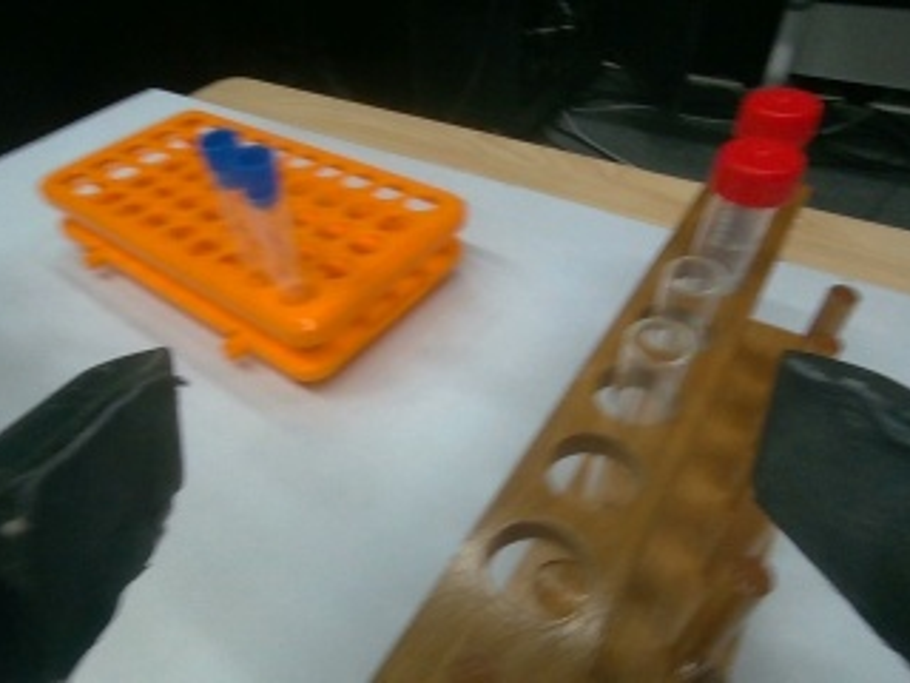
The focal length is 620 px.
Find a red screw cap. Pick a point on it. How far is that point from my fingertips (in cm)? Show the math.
Where the fingertips would meet: pixel (451, 376), depth ≈ 11.2 cm
Red screw cap: pixel (757, 163), depth ≈ 16.2 cm
Ahead = object depth - fingertip depth = 16.2 - 11.2 = 5.0 cm
Right of the fingertips ≈ 8.5 cm
Down from the fingertips ≈ -5.3 cm
Straight-line distance = sqrt(ahead^2 + right^2 + down^2) = sqrt(5.0^2 + 8.5^2 + (-5.3)^2) = 11.2 cm
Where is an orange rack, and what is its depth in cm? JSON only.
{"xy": [376, 220], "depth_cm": 31.2}
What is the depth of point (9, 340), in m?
0.343
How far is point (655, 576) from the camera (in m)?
0.201
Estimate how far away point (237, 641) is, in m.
0.212
